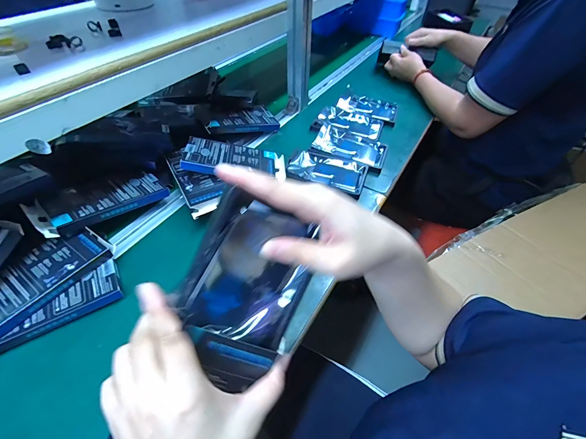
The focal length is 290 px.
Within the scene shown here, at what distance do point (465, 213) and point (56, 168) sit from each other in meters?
0.914

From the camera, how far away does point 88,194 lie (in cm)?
47.2

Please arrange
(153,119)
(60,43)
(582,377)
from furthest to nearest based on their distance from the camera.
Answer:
(153,119) → (60,43) → (582,377)

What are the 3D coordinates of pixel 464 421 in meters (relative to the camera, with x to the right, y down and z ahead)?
(0.129, 0.152, 0.221)

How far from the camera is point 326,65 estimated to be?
1.154m

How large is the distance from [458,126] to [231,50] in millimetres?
539

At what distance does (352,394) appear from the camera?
55.2 cm

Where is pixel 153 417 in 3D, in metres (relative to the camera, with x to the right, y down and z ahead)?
(-0.091, 0.129, 0.192)

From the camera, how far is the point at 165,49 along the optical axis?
0.409 meters

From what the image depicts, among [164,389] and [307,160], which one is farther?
[307,160]

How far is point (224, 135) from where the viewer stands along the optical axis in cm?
62.8

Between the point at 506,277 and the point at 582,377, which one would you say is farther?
the point at 506,277

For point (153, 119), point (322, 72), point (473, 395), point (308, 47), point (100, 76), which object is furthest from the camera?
point (322, 72)

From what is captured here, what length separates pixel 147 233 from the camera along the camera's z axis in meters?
0.477

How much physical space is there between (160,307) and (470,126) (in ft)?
2.418

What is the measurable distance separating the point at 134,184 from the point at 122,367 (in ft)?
1.209

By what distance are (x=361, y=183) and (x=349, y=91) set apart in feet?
1.105

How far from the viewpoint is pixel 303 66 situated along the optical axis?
69.1cm

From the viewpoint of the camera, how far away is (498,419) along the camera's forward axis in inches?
8.03

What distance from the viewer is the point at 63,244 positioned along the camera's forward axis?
423 millimetres

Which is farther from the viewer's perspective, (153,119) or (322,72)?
(322,72)

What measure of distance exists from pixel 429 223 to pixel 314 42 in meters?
0.798

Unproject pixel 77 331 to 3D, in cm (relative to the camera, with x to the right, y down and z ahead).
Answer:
(-28.5, 14.9, 38.8)
